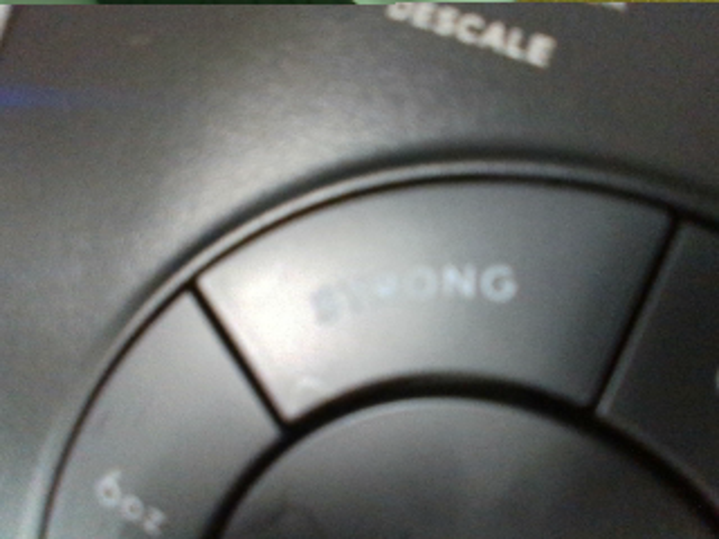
> I need to know if the point at 5,373 is closer than 25 millimeters to the camera. True or false?
false
> what is distance of the point at 230,248 to the camera
(in mm)
approximately 50 millimeters
> Estimate the distance from the camera to the point at 666,129. (in mm)
approximately 42 millimeters
